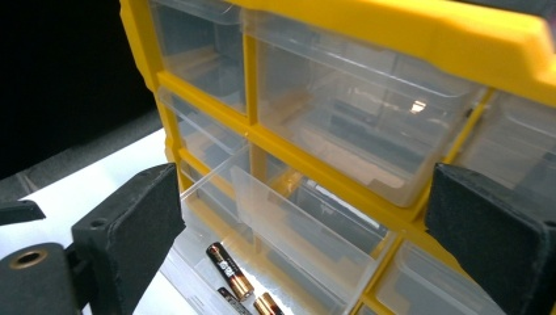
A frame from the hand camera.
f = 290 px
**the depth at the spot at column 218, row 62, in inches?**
8.1 in.

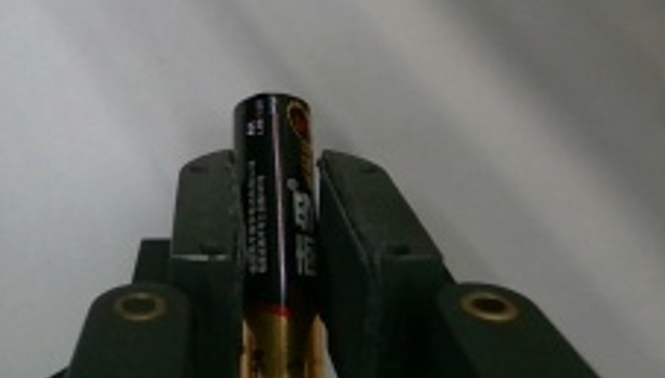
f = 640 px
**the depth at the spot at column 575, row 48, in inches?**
6.3 in.

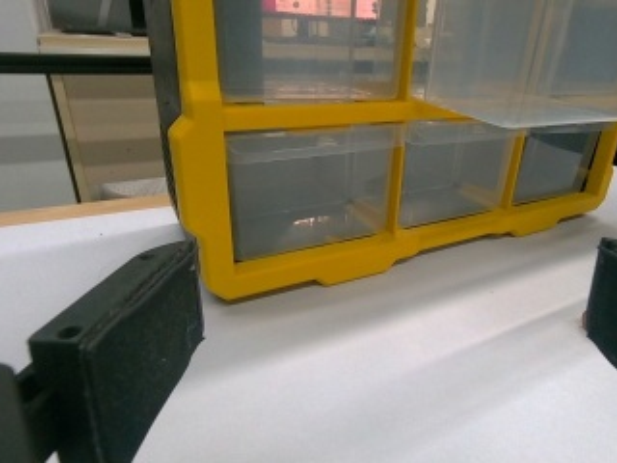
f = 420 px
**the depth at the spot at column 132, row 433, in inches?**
2.9 in.

